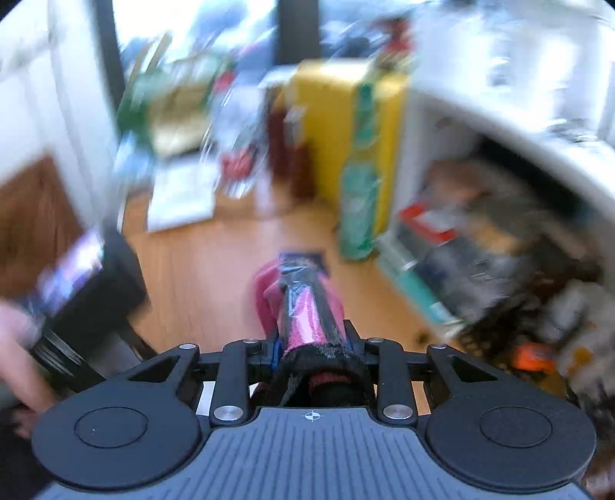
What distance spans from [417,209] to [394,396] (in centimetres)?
27.1

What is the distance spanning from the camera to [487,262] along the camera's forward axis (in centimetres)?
23.7

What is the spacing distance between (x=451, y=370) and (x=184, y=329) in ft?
0.96

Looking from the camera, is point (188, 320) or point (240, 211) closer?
point (188, 320)

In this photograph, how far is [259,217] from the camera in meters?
0.42

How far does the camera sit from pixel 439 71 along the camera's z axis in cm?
20.5

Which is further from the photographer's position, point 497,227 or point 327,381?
point 497,227

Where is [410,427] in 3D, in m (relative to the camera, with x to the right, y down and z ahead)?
(0.021, 0.036, 0.053)

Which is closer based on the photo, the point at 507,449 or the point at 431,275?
the point at 507,449

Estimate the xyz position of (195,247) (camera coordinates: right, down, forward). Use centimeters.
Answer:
(-16.9, -2.4, 38.5)

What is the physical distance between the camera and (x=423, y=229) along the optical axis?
0.29m

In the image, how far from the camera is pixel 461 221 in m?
0.25

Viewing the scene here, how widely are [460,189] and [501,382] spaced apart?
23.5 centimetres

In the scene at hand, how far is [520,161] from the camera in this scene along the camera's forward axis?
25.1 cm

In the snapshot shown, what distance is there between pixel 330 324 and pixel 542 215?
27.7 cm

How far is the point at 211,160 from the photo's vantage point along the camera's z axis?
20.54 inches

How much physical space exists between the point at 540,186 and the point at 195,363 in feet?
1.16

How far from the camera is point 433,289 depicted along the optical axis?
0.989 ft

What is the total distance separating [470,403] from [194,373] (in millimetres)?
79

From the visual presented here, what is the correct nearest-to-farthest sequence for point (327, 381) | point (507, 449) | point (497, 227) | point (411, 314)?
point (507, 449) → point (327, 381) → point (497, 227) → point (411, 314)

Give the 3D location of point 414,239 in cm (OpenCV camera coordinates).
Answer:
(11.3, -2.8, 30.8)

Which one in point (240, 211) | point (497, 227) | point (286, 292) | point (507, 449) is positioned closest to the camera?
point (507, 449)

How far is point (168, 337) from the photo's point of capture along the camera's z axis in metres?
0.29
